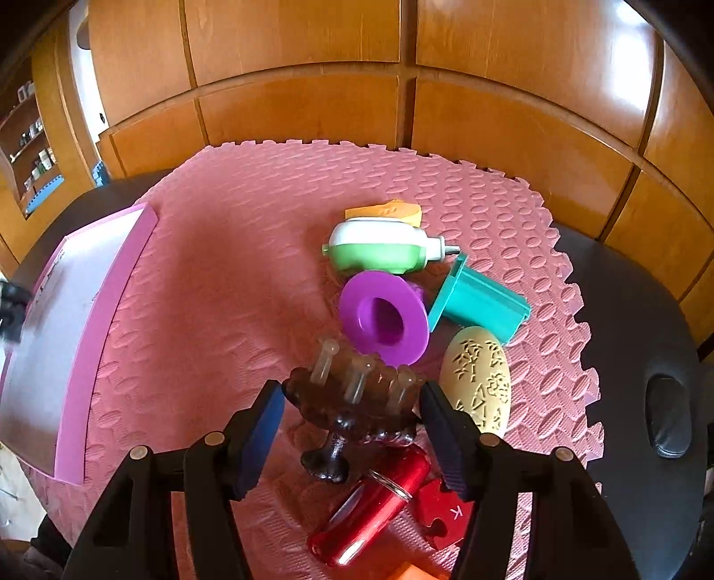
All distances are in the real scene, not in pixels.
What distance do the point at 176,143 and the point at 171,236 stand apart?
38.4 centimetres

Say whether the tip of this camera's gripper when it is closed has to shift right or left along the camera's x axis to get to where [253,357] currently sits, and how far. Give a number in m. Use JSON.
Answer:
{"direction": "left", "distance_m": 0.063}

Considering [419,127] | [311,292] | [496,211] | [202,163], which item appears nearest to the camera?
[311,292]

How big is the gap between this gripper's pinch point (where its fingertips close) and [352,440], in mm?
31

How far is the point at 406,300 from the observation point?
5.29 inches

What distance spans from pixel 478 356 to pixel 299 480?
0.379 feet

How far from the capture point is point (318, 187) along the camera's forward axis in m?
0.282

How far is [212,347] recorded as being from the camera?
169 mm

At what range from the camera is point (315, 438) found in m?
0.137

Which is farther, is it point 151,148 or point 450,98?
point 151,148

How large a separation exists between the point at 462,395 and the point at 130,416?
0.690ft

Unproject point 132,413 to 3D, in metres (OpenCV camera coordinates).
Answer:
(-0.151, 0.070, 0.135)

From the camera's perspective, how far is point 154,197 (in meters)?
0.300

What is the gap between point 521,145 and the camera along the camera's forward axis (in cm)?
28.3

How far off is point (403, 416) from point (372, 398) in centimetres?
1.5

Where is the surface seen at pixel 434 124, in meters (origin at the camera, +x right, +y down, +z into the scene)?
(0.119, -0.265, 0.310)

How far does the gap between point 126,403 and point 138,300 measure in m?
0.098

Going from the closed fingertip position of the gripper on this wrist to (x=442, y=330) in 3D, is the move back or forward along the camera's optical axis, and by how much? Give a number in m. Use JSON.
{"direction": "forward", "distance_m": 0.048}

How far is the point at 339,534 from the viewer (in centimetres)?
8.8

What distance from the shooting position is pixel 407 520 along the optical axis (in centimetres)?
10.9

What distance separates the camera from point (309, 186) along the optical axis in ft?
0.927

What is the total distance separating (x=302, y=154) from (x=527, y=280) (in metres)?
0.329

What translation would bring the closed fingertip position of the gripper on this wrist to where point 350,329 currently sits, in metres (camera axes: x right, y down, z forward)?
(-0.002, -0.025, 0.034)

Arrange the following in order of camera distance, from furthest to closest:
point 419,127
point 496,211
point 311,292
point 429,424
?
point 419,127, point 496,211, point 311,292, point 429,424

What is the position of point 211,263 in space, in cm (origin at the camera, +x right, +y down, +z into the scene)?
(-12.2, -4.2, 21.5)

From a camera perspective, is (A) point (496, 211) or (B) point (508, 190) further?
(B) point (508, 190)
